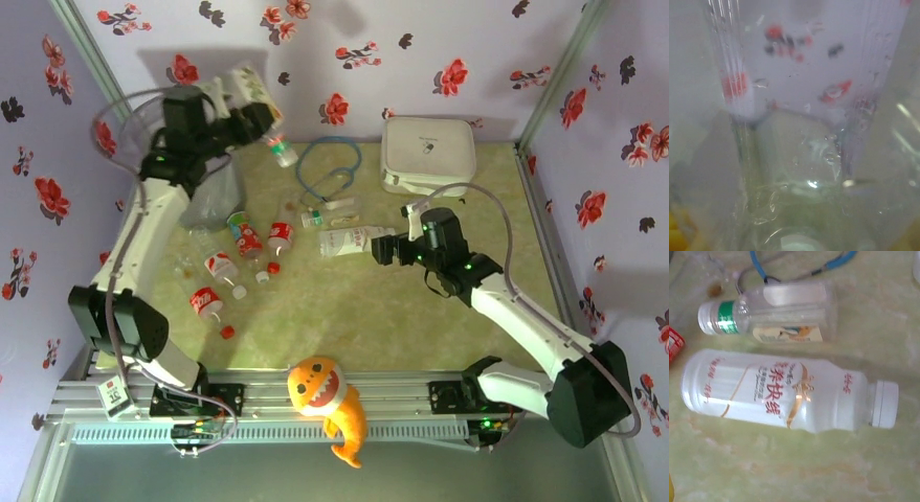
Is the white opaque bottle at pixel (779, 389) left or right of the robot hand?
Left.

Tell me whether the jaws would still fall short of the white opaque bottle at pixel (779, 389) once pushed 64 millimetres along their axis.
Yes.

